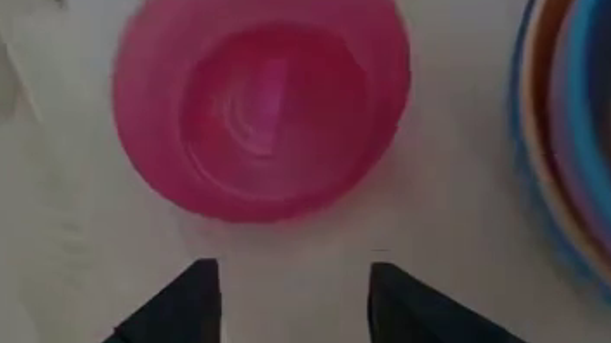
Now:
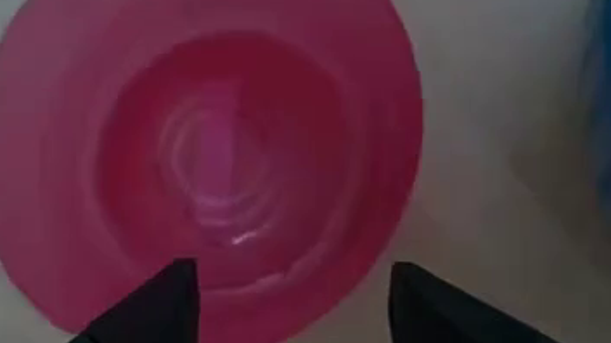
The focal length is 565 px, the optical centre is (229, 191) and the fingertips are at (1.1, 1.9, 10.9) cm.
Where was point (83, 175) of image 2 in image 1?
[173, 118]
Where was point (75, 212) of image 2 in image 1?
[166, 136]
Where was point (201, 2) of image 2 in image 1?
out of view
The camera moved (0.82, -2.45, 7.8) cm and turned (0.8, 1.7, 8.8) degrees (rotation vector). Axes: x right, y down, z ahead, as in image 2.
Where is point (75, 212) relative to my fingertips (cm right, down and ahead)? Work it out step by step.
In image 1: (166, 136)
Lens distortion: small
Without the rotation = (166, 136) rotated by (-0.8, -1.7, -8.8) degrees = (142, 155)
Disparity in x = 142 - 75 = 67 px
Pixels from centre = 142 - 229 = -87 px
Depth = (focal length × move right - pixels from centre × move ahead) / disparity = (565 × 0.82 - (-87) × 7.8) / 67 = (463.3 - (-678.6)) / 67 = 1141.9 / 67 = 17.0 cm
Right of the camera = (x - centre x) × depth / focal length = (75 - 229) × 17.0 / 565 = -4.6 cm
Down from the camera = (y - centre y) × depth / focal length = (212 - 191) × 17.0 / 565 = 0.6 cm
From the fingertips = (right, down, depth) - fingertips = (-4.6, 0.6, 17.0) - (1.1, 1.9, 10.9) = (-5.7, -1.3, 6.1) cm
If I closed now, would that point be between the fingertips? no
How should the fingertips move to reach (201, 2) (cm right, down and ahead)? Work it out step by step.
In image 1: out of view, so can't triangulate
Depth by eye ≈ 17.9 cm
Right of the camera = (x - centre x) × depth / focal length = (201 - 229) × 17.9 / 565 = -0.9 cm
Down from the camera = (y - centre y) × depth / focal length = (2 - 191) × 17.9 / 565 = -6.0 cm
From the fingertips = (right, down, depth) - fingertips = (-0.9, -6.0, 17.9) - (1.1, 1.9, 10.9) = (-2.0, -7.9, 7.0) cm
If I closed now, would that point be between the fingertips? no
